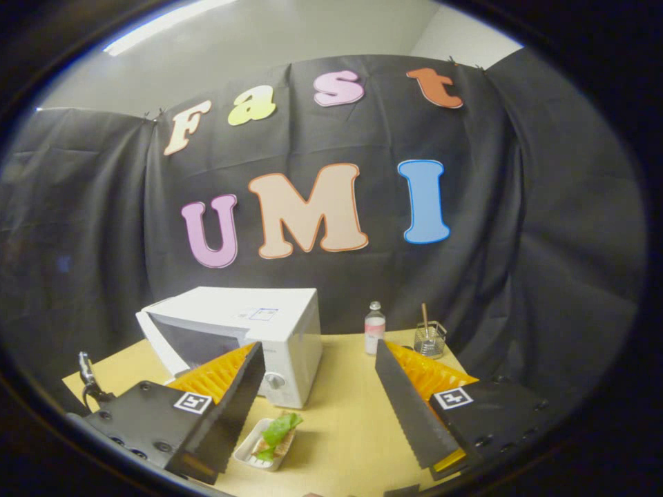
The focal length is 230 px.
Estimate the distance that separates the microwave at column 282, row 324 and pixel column 195, row 378. Report lengths in centimeters. Round it.
=> 31 centimeters.
From where this photo was taken, how far away is the small bottle at column 374, row 328 in centimeters? Round it.
=> 57 centimeters.
camera to pixel column 214, row 165 distance pls
Report lengths in centimeters. Round it.
=> 72 centimeters.
